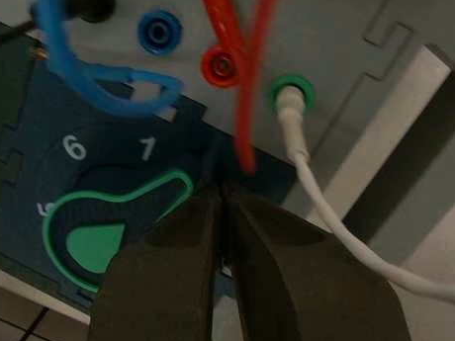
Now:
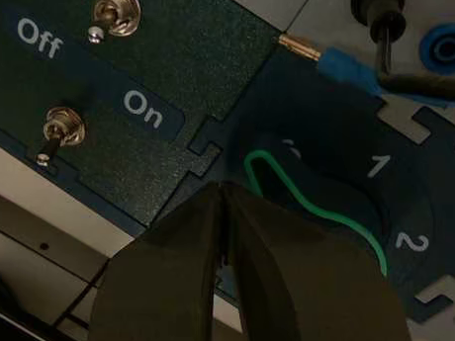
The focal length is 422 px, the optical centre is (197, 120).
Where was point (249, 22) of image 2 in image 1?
[8, 34]
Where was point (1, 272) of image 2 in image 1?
out of view
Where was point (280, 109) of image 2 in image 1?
[55, 108]
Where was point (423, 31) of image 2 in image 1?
[136, 20]
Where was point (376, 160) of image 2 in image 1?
[144, 143]
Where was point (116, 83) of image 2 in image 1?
out of view
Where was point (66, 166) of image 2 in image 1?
out of view
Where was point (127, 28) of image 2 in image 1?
out of view
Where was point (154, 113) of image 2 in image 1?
out of view
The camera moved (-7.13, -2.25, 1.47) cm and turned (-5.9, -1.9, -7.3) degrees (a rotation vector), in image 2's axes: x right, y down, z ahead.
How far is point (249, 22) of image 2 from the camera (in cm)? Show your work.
In image 1: (8, 34)
Lens distortion: small
With the camera's turn undone = (8, 34) rotated by (5.9, 1.9, 7.3) degrees = (35, -34)
Shift in x = 35 - 249 = -214 px
Pixels from centre = 35 - 197 = -162 px
Depth = (focal length · move right - pixels from centre · move ahead) / shift = (422 · (-7.13) - (-162) · 1.47) / (-214) = (-3008.86 - (-238.14)) / (-214) = -2770.72 / (-214) = 12.9 cm
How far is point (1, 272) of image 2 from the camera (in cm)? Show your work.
In image 1: out of view, so can't triangulate
Depth by eye ≈ 49.5 cm
